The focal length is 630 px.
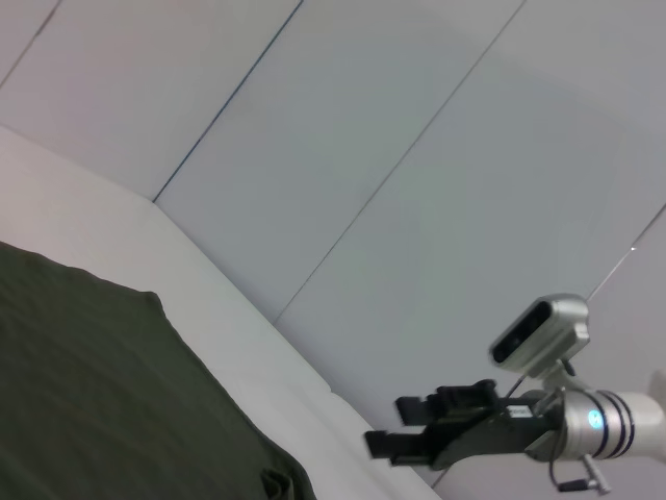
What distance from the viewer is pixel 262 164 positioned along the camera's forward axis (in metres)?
1.194

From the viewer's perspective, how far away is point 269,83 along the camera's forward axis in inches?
48.14

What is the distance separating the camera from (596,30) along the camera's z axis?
0.987 m

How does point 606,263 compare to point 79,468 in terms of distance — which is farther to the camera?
point 606,263

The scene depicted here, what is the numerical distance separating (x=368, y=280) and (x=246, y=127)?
40.1cm

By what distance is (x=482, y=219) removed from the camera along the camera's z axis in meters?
1.005

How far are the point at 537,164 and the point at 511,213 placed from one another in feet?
0.279

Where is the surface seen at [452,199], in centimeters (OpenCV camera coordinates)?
(20.5, -8.9, 103.3)

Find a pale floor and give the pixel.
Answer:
(416, 136)

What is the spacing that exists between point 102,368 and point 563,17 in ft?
2.870

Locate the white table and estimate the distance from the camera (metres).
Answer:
[209, 302], 0.942 metres

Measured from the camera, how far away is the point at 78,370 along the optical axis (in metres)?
0.510

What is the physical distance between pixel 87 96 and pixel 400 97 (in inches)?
20.52

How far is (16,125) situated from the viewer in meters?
0.990

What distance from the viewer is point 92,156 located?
111.3 centimetres

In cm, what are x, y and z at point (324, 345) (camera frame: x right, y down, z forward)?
(-0.3, 15.4, 106.7)

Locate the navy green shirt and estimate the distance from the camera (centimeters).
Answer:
[95,386], 50.7 centimeters

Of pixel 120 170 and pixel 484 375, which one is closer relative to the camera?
pixel 484 375

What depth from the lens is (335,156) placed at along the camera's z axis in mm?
1137

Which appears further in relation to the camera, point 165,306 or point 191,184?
point 191,184
